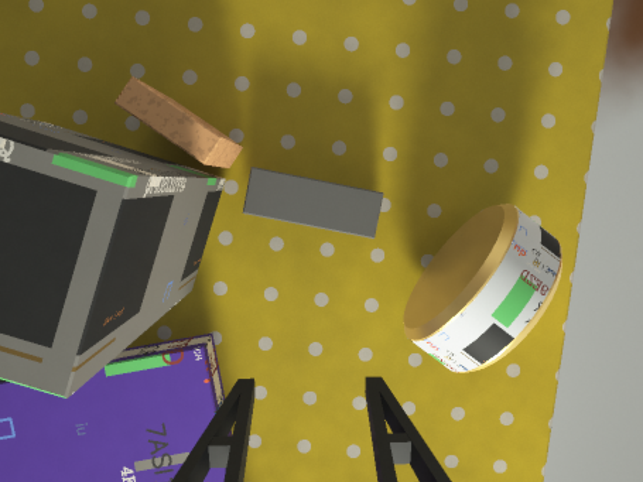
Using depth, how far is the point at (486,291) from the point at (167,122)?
about 158mm
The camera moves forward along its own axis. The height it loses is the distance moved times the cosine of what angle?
about 6 deg
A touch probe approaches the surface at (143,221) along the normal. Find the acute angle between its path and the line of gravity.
about 90 deg
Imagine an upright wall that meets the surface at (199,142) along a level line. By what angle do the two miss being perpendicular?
about 0 deg
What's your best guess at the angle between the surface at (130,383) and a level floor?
about 0 deg
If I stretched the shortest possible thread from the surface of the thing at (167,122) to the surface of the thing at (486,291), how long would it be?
about 124mm
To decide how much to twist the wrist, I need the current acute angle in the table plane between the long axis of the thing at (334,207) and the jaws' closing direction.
about 11 deg
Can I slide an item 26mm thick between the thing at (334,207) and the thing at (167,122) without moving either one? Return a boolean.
false
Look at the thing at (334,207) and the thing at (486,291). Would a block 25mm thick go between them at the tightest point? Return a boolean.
true
